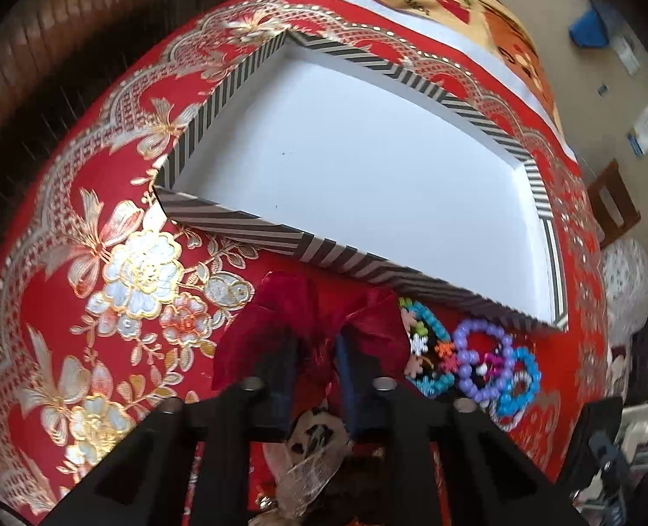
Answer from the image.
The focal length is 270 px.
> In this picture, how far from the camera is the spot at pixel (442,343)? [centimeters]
Depth: 14.2 centimeters.
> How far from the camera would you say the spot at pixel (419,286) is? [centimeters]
Estimated at 14.1 centimeters.
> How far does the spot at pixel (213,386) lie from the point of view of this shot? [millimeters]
116 millimeters from the camera.
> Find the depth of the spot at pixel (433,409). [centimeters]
Its depth is about 6.7 centimeters.
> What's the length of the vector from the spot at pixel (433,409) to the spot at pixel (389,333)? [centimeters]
About 5.3 centimeters apart.
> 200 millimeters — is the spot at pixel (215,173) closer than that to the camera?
Yes
